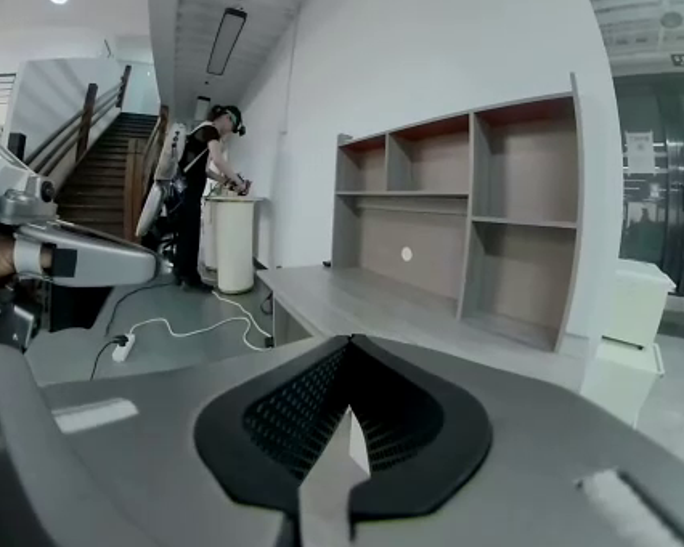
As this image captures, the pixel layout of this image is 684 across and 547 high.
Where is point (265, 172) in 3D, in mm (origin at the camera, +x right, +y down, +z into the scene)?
(-737, -934, 2103)

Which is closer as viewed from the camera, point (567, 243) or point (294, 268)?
point (567, 243)

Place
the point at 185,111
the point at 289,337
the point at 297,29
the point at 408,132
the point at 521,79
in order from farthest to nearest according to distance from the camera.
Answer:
the point at 185,111 → the point at 297,29 → the point at 289,337 → the point at 408,132 → the point at 521,79

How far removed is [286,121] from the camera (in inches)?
65.25

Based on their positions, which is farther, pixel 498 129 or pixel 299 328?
pixel 299 328

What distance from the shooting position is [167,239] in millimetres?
2927

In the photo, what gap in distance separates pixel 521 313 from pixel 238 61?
3757 millimetres

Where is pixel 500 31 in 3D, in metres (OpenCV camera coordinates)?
(0.475, -0.693, 0.403)

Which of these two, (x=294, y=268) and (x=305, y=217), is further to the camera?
(x=305, y=217)

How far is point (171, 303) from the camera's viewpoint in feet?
4.935

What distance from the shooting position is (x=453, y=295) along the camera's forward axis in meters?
0.747

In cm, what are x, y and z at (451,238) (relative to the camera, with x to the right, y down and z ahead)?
(34.7, -10.3, 71.5)

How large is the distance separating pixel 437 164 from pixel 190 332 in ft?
4.665

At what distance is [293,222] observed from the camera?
168.9 centimetres

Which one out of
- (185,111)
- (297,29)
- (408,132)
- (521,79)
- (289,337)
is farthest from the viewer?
(185,111)

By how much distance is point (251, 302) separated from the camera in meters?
1.680

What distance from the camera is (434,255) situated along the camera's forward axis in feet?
2.571

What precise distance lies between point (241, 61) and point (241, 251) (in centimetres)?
260.7

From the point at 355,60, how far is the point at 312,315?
123.0 centimetres

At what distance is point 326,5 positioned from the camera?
3.430 ft

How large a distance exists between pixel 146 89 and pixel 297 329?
23.151 feet

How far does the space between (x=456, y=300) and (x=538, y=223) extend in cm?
37.8

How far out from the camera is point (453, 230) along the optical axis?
27.69 inches
